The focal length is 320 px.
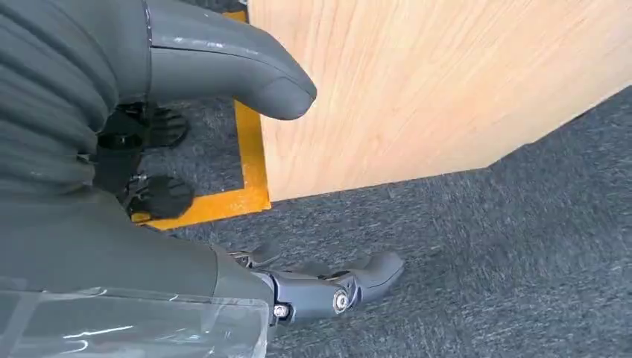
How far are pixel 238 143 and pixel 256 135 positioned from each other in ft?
0.161

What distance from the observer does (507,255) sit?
780mm

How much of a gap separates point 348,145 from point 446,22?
0.259m

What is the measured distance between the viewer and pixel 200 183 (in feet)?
2.517

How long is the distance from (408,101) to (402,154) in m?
0.206

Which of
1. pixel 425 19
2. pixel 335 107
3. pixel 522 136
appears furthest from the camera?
pixel 522 136

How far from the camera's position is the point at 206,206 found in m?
0.752

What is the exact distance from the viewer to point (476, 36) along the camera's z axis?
33.4 centimetres

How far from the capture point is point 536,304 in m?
0.747

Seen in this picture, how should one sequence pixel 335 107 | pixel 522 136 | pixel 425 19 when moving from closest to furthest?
pixel 425 19
pixel 335 107
pixel 522 136

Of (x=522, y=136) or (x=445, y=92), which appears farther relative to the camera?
(x=522, y=136)

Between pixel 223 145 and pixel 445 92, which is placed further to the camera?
pixel 223 145

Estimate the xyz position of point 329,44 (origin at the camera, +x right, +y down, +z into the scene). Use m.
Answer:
(0.013, -0.129, 0.303)

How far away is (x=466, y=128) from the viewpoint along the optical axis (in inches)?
22.26

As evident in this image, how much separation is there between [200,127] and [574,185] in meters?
0.995

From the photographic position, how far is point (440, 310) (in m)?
0.728

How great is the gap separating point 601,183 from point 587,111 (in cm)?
23.1

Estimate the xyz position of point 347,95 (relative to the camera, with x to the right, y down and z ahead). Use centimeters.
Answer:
(3.8, -10.5, 39.2)

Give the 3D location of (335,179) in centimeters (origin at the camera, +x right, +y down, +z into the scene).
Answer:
(4.1, -0.4, 69.8)

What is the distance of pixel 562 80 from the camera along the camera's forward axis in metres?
0.460

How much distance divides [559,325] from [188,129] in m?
0.995

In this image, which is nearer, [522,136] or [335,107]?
[335,107]

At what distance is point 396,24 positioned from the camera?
0.295 metres
